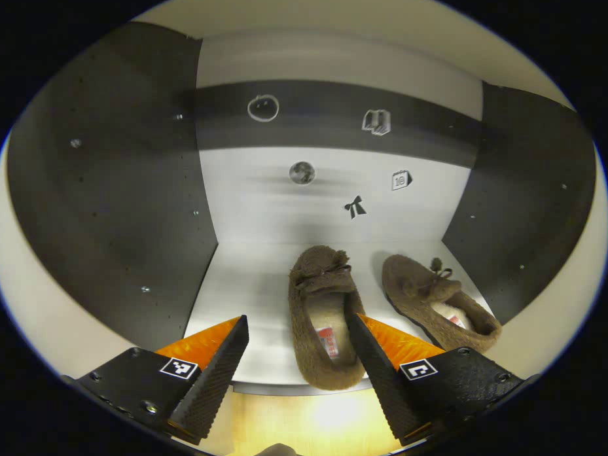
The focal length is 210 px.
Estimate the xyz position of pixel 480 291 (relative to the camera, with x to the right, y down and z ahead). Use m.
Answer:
(0.337, 0.137, 0.274)

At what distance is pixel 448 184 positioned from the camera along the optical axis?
333 millimetres

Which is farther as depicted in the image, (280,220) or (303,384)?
(280,220)

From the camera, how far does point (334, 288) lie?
0.753ft

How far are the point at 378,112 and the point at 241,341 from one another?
35.1 cm

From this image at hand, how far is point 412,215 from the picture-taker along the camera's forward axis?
37.5cm

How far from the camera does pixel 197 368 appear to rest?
6.5 cm

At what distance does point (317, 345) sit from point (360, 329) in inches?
2.95

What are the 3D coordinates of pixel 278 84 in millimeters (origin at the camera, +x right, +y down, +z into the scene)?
(-36, -226, 223)

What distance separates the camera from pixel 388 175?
0.32 meters

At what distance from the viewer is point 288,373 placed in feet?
0.60

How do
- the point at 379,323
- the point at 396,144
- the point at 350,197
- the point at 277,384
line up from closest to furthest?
the point at 379,323
the point at 277,384
the point at 396,144
the point at 350,197

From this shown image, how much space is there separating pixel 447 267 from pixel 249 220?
0.40 m

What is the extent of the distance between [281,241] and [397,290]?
0.23 m

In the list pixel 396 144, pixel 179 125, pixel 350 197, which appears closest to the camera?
pixel 179 125

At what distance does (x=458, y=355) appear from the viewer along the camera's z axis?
59 millimetres

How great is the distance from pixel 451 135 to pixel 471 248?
0.24 m

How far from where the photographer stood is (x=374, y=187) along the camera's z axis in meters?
0.34

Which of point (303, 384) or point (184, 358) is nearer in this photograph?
point (184, 358)

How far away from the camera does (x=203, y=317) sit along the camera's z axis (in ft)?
0.79

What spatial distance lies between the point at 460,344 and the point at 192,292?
0.36 meters

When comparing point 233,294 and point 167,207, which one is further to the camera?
point 233,294

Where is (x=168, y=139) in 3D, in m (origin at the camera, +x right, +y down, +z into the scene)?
(-0.154, -0.115, 0.180)
